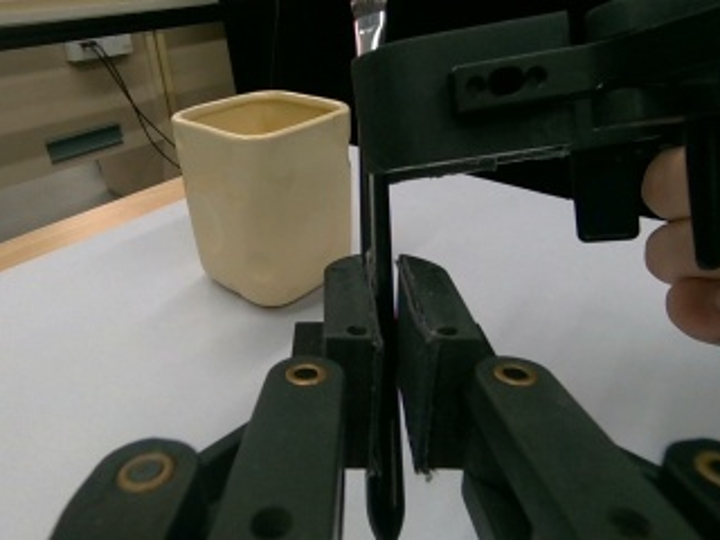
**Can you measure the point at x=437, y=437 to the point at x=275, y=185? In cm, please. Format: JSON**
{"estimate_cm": 18.7}

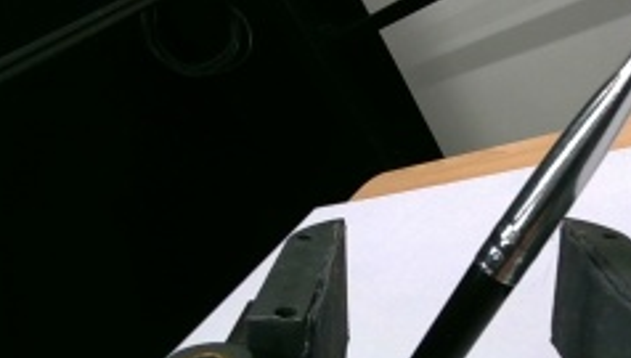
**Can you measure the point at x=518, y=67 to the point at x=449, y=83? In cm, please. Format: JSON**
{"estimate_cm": 24.1}

